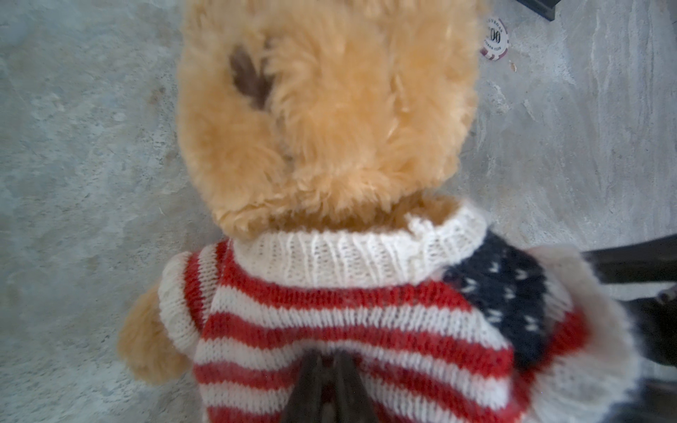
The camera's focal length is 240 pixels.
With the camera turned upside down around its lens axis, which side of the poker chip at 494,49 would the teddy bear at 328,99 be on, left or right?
Right

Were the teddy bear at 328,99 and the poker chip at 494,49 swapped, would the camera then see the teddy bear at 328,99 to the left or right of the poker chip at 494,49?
Right

